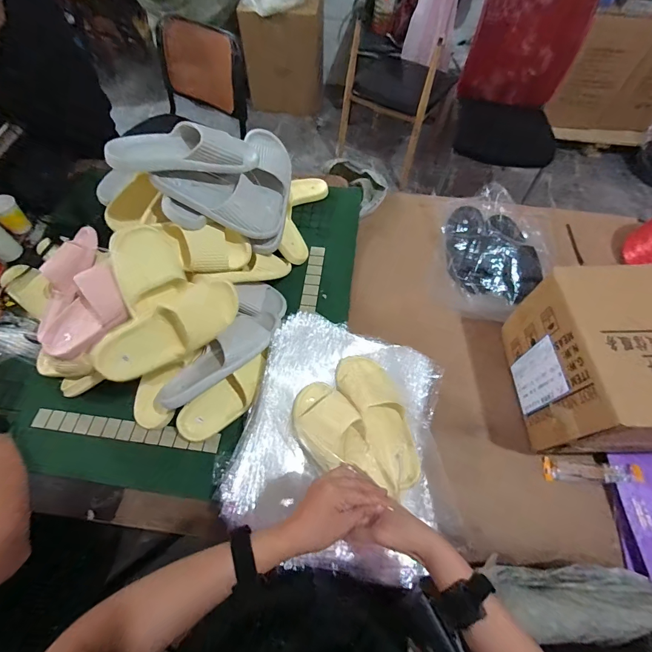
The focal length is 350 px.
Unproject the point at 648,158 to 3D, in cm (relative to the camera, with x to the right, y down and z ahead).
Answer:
(153.3, -79.4, 169.4)

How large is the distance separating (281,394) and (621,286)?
0.61m

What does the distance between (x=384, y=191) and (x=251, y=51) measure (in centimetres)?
151.0

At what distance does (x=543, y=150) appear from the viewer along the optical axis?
5.494 feet

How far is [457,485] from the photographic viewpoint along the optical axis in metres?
0.69

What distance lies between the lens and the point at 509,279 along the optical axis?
0.83m

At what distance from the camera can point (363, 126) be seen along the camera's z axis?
2.05m

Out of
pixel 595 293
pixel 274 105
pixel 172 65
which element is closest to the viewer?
pixel 595 293

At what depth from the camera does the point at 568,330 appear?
583mm

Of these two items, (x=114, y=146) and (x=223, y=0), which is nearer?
(x=114, y=146)

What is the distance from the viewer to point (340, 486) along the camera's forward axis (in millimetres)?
422

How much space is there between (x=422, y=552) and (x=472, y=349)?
0.50 meters

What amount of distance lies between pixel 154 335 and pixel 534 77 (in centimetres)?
188.0

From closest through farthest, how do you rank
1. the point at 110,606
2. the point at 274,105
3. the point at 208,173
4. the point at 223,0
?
the point at 110,606 < the point at 208,173 < the point at 223,0 < the point at 274,105

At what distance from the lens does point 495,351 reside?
78.5 centimetres

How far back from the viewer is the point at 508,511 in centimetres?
66.6

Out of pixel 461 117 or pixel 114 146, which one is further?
pixel 461 117

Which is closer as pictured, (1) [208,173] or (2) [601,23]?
(1) [208,173]

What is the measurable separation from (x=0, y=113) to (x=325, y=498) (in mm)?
1271

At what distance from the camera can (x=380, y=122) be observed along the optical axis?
6.587ft

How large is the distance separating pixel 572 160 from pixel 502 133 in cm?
44.3

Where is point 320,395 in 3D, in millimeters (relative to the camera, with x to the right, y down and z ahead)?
(-10, 130, 641)

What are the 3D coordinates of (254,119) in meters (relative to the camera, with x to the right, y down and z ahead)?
(-0.411, -1.175, 2.007)
